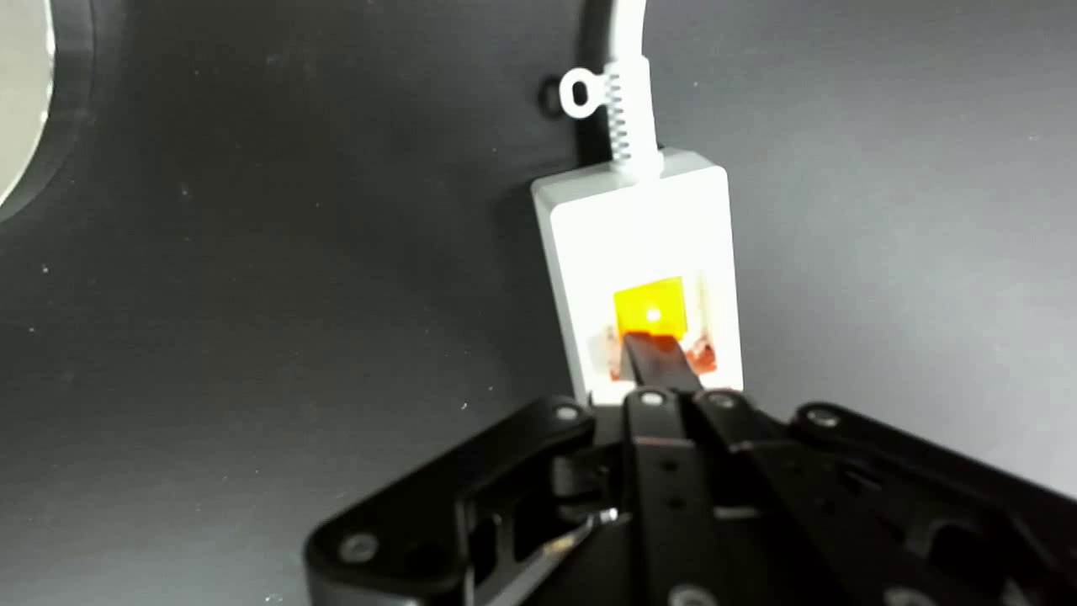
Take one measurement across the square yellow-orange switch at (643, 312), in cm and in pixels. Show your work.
Actual span ≈ 2.0 cm
Endpoints: (616, 316), (684, 308)
Apparent span = √((684 − 616)² + (316 − 308)²) = 68 px
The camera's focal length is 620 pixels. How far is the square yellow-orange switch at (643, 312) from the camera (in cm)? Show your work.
Distance = focal length × actual span ÷ apparent span = 620 × 2.0 ÷ 68 = 18.2 cm
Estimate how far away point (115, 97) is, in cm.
16.6
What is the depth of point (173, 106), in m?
0.170
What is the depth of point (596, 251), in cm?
16.5
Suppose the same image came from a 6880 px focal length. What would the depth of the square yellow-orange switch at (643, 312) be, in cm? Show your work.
Distance = focal length × actual span ÷ apparent span = 6880 × 2.0 ÷ 68 = 202.4 cm
